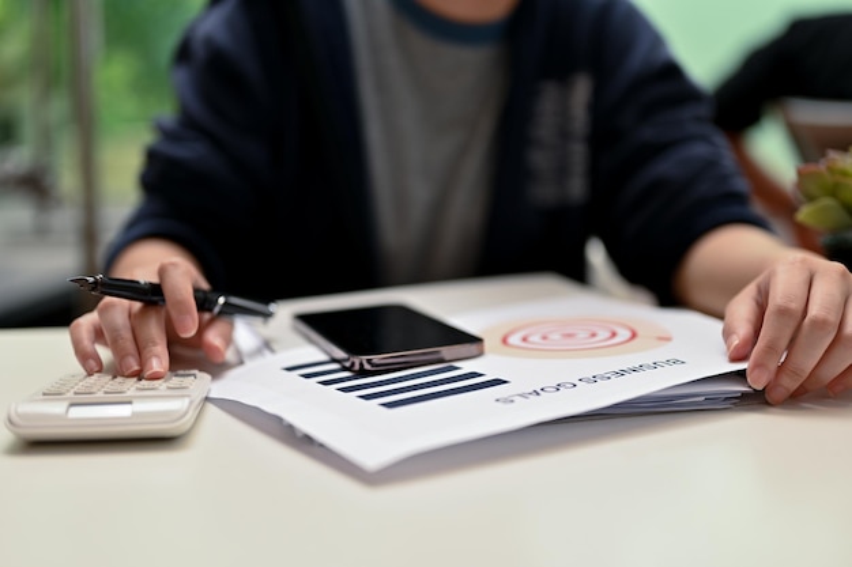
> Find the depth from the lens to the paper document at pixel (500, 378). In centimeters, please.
It's roughly 83.7 centimetres from the lens.
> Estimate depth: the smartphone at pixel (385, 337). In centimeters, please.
It's 90.9 centimetres away.
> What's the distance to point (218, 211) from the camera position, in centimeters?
It's roughly 124.0 centimetres from the lens.
